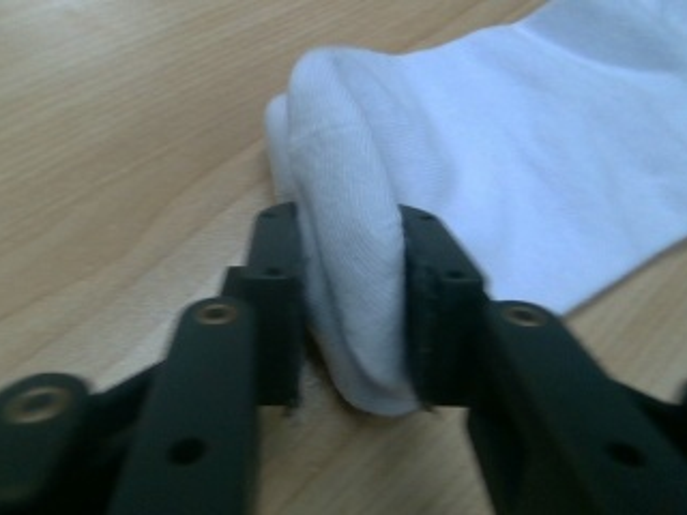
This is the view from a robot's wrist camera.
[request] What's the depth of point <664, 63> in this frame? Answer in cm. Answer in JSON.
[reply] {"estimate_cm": 15.7}
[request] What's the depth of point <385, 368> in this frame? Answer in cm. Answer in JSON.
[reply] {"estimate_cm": 8.5}
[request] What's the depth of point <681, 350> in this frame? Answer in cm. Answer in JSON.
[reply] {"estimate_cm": 12.3}
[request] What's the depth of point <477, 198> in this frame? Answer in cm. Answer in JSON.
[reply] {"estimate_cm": 11.6}
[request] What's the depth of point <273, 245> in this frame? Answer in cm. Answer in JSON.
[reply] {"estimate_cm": 8.4}
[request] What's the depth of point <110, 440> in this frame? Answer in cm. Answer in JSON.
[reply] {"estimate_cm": 6.1}
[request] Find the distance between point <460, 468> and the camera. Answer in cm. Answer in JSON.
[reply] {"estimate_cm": 10.3}
